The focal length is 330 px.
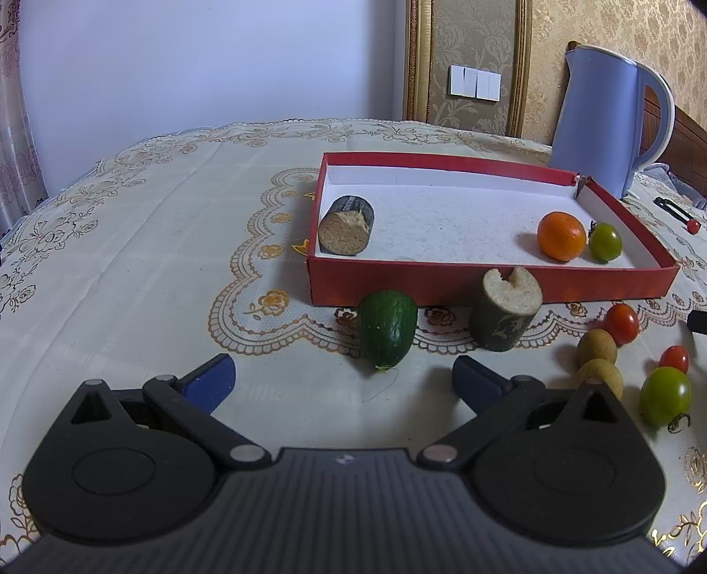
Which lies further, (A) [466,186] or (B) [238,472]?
(A) [466,186]

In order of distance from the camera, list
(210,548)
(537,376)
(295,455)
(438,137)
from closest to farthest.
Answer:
(210,548), (295,455), (537,376), (438,137)

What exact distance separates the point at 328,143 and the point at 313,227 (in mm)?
306

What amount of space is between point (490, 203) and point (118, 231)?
0.365 metres

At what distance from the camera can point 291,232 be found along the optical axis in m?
0.252

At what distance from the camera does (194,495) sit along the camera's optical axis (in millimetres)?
45

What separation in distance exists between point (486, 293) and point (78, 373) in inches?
8.90

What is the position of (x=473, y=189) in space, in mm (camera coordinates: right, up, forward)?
(132, 96, 320)

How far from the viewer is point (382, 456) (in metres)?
0.061

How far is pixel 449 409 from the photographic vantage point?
134 millimetres

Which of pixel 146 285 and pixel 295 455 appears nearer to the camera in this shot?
pixel 295 455

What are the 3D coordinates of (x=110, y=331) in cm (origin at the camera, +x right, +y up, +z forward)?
(-14.6, -3.2, 16.4)

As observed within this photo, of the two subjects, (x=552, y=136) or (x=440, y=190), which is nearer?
(x=440, y=190)

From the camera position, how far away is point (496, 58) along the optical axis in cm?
72.1

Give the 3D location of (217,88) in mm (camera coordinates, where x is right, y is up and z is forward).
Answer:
(-357, 526, 742)

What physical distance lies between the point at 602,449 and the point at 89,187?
0.584m

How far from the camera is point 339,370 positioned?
0.152 metres

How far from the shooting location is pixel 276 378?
0.485 ft

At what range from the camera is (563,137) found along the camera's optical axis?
39.4 centimetres

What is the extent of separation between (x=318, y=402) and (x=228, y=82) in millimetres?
900

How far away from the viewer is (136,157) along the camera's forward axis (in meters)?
0.463

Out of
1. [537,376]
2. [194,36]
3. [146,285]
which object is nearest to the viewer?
[537,376]

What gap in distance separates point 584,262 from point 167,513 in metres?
0.303
